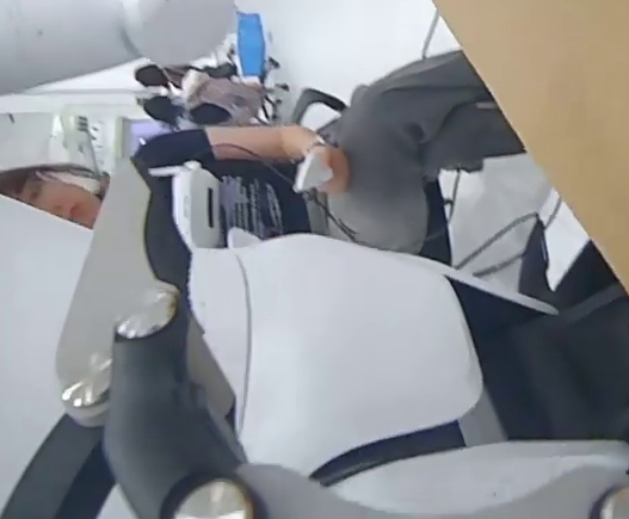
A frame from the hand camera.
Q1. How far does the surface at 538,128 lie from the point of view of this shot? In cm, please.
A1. roughly 20.5 centimeters

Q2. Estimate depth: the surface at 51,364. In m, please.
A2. roughly 0.396 meters

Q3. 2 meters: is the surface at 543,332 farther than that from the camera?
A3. no

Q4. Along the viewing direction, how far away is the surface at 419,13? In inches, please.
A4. roughly 83.6 inches

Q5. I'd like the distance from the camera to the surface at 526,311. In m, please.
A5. roughly 0.749 meters

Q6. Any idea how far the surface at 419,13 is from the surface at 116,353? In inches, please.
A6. roughly 90.3 inches

